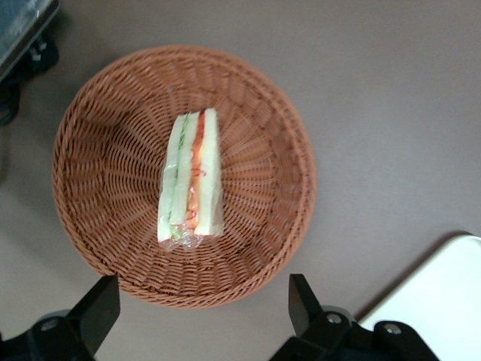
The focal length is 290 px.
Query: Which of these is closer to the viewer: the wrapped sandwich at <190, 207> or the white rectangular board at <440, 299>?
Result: wrapped sandwich
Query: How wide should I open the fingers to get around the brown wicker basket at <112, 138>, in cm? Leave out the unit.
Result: 29.2
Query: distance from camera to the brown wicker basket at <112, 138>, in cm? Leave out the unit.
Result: 36.3
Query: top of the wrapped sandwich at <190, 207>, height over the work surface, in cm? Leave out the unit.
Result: 13.2
